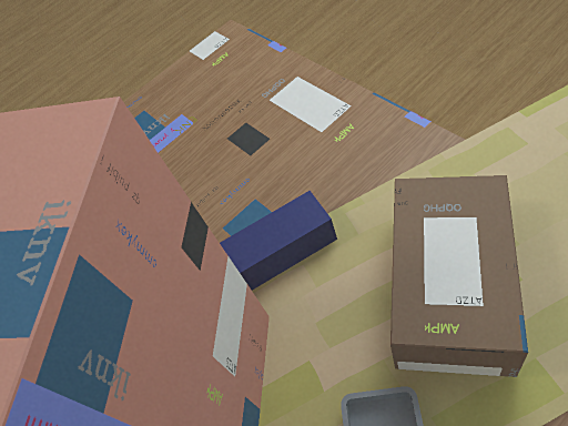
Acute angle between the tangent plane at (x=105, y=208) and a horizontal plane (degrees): 90
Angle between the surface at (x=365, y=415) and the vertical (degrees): 90
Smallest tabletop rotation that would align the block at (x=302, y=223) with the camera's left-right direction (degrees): 28
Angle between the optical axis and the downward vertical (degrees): 37
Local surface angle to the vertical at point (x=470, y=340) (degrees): 90
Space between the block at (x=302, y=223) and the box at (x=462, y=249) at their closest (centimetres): 5.0
